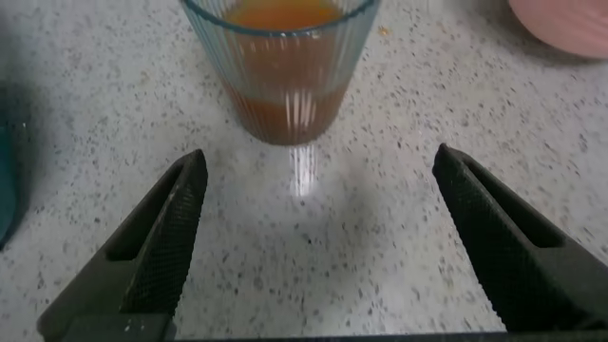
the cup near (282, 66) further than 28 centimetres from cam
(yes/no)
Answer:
No.
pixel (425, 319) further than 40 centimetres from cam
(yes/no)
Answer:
No.
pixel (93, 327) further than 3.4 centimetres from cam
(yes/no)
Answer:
Yes.
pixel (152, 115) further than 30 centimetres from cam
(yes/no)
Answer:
No.
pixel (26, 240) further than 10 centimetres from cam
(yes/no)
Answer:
Yes.
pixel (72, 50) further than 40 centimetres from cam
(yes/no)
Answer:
No.
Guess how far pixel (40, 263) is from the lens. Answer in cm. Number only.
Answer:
17.6
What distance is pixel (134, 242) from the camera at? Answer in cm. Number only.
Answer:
8.0
